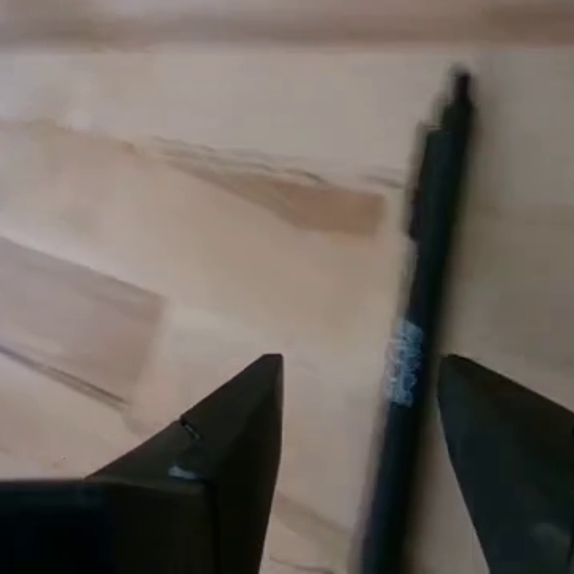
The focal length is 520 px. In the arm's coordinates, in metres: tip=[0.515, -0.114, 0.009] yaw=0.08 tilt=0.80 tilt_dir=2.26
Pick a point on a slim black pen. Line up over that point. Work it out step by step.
Slim black pen: pixel (424, 257)
Where the gripper would land: (396, 386)
Gap right in the picture ≈ 0.009 m
Gap up in the picture ≈ 0.030 m
Picture right, in the arm's axes = (cos(yaw), sin(yaw)) = (cos(0.08), sin(0.08)) = (0.997, 0.080)
Picture up, in the arm's axes = (-sin(yaw), cos(yaw)) = (-0.080, 0.997)
Move = gap right × picture right + gap up × picture up = 0.009 × (0.997, 0.080) + 0.030 × (-0.080, 0.997) = (0.007, 0.031) m
Target = tip + move = (0.515, -0.114) + (0.007, 0.031) = (0.522, -0.083) m
Length of the move = √(0.007² + 0.031²) = 0.032 m
Already lined up (within 0.02 m)? 0.032 ≥ 0.02, so no
